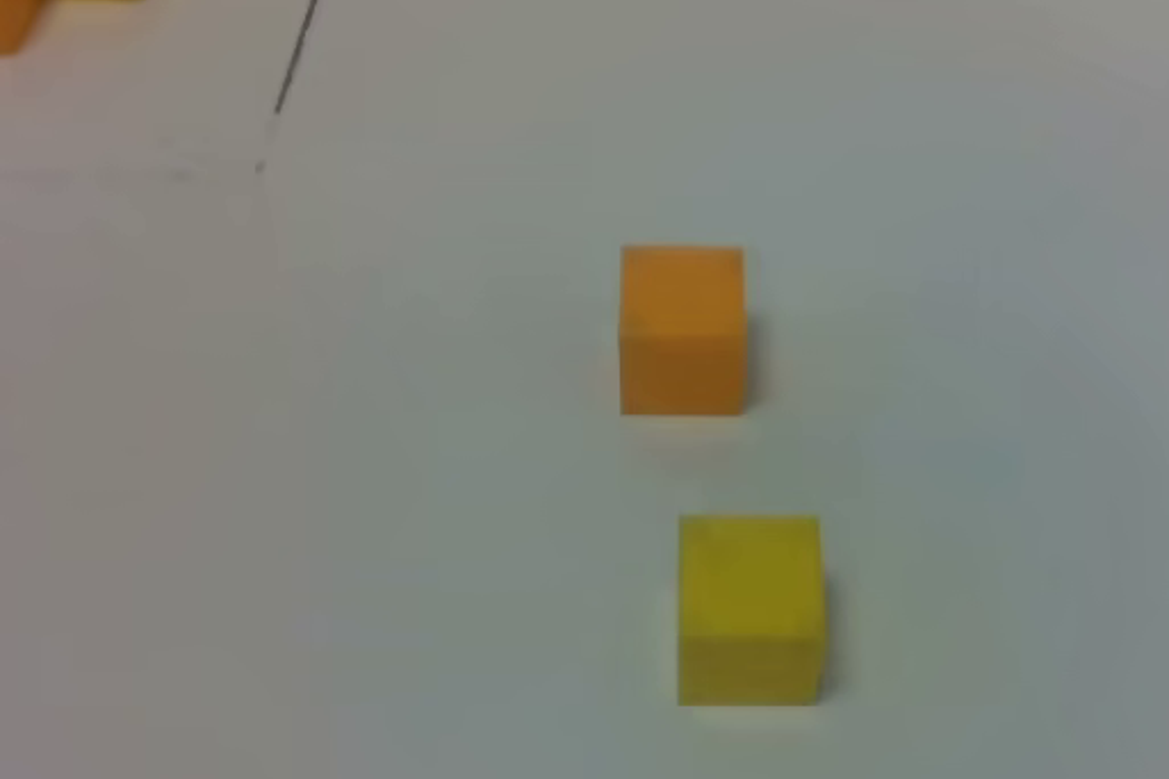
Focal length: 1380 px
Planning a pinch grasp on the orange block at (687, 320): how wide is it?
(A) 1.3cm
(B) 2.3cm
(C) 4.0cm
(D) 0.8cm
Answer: C
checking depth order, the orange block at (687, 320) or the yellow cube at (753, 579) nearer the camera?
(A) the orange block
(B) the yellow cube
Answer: B
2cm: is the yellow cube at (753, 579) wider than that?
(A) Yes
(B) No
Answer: A
